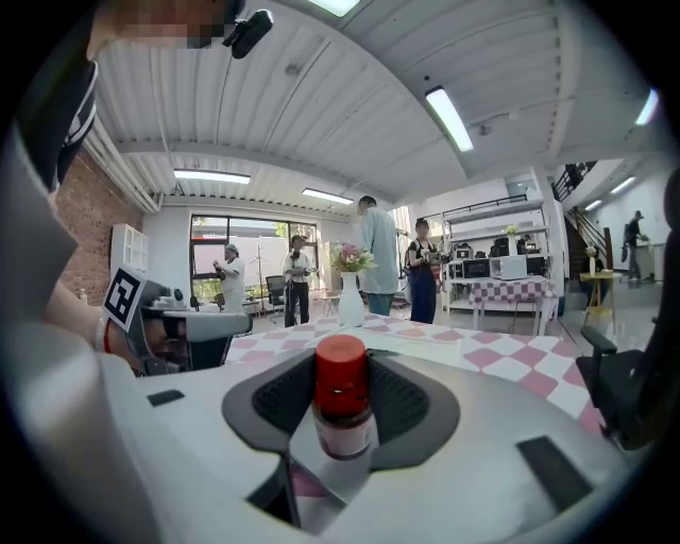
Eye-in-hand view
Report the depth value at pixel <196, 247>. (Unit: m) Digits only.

3.1

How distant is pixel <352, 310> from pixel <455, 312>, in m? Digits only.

3.3

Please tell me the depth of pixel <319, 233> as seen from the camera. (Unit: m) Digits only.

4.8

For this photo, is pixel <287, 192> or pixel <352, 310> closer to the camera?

pixel <352, 310>

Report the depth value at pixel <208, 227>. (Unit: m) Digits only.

3.3

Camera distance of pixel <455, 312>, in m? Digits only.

2.8

